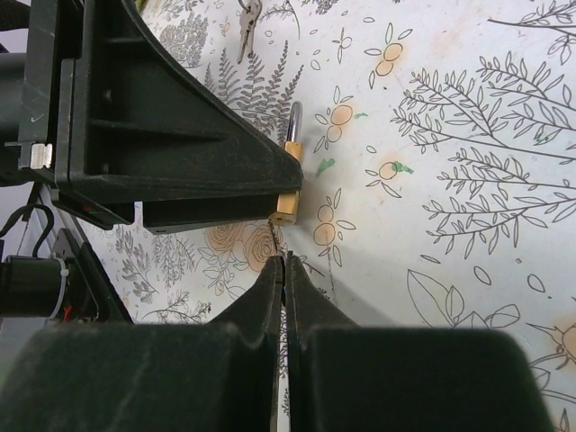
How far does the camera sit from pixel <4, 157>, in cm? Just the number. 14.5
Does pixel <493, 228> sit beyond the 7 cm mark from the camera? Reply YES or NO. YES
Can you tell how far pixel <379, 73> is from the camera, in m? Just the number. 0.168
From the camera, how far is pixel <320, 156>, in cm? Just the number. 18.2
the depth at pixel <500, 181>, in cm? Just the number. 12.3
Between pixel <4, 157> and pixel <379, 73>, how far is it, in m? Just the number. 0.169
